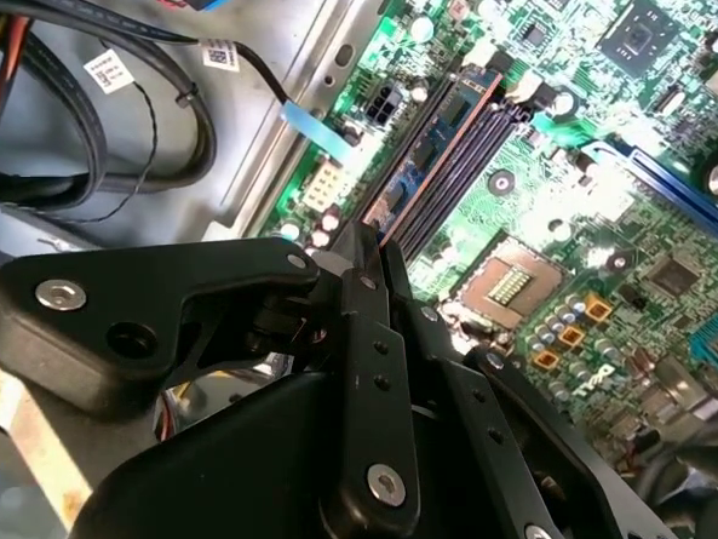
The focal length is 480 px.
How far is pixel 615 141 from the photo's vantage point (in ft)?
0.666

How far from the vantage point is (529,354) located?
0.259 metres

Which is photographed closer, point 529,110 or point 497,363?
point 497,363

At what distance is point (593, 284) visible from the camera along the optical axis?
239 mm

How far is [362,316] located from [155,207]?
167mm

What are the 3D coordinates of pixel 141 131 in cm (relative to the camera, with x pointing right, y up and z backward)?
(-9.7, 6.2, -21.1)

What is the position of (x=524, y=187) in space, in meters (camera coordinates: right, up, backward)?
(0.073, 0.036, -0.213)

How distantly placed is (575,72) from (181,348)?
181 millimetres

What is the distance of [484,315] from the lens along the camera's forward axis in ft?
0.797

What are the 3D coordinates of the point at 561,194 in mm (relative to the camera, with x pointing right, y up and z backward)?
(90, 33, -215)

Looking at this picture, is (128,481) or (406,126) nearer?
(128,481)

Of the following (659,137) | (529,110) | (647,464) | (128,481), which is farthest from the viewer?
(647,464)

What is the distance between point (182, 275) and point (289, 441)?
36 mm

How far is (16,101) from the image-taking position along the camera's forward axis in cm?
19.9

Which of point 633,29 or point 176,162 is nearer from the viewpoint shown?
point 633,29

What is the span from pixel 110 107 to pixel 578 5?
19.2 cm

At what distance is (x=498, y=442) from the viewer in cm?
8.3

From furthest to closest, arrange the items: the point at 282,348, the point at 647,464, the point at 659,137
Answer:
the point at 647,464, the point at 659,137, the point at 282,348

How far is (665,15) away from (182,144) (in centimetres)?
20.1

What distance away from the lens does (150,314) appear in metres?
0.073

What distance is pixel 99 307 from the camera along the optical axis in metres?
0.070

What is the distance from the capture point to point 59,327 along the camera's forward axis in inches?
2.47

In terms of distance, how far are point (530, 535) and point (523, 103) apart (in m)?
0.159
